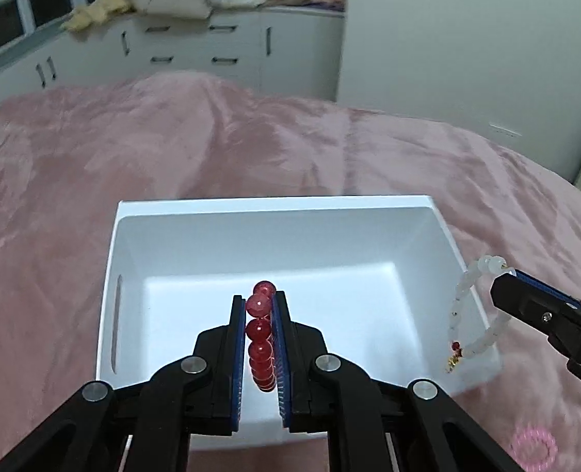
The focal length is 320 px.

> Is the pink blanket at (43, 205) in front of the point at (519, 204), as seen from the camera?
yes
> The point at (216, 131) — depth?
Depth: 502 mm.
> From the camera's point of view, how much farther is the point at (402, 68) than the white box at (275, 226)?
By about 661 mm.
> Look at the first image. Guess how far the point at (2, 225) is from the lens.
Approximately 335 mm.
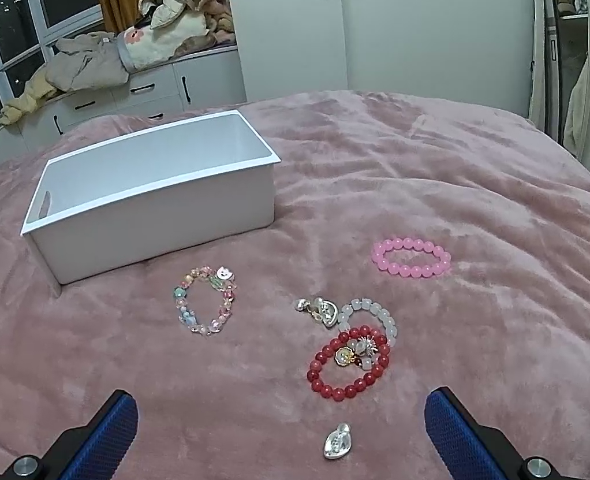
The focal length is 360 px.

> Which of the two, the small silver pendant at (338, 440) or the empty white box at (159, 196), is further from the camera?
I'd go with the empty white box.
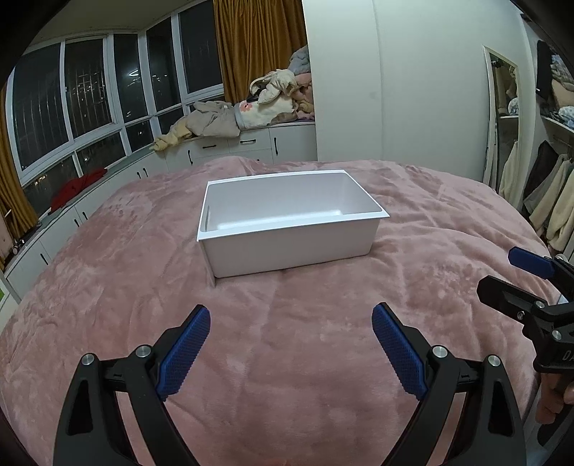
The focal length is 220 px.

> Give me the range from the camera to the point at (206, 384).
213 mm from the camera.
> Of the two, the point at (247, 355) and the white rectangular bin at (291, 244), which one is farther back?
The white rectangular bin at (291, 244), by depth.
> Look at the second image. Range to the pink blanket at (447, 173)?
Roughly 479 mm from the viewpoint.
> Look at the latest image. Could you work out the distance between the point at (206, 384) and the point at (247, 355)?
Around 65 mm, point to point.
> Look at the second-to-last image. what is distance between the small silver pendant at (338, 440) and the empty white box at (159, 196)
Straight line: 286 mm.
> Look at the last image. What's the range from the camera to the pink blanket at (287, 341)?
265 mm.
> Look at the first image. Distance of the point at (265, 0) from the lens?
It's roughly 1075 mm from the lens.
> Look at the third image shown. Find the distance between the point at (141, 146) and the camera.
2027 mm.
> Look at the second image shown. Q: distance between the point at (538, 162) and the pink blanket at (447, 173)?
Around 192 mm, point to point.
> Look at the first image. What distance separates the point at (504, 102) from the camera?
The point at (504, 102) sits about 944 mm away.
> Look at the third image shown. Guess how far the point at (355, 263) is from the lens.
Looks like 365 mm.
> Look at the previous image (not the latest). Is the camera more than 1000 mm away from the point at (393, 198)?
no
